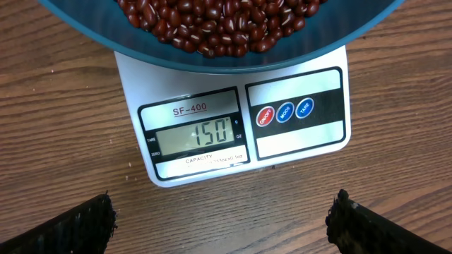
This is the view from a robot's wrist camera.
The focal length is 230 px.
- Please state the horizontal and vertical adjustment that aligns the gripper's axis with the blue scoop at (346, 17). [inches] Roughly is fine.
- Right 2 in, up 3 in.
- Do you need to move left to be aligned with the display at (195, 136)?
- Yes.
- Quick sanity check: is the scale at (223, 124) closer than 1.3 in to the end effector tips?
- No.
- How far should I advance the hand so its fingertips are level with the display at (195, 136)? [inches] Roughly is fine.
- 3 in.
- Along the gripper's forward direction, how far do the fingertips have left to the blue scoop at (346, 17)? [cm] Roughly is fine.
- 3 cm.
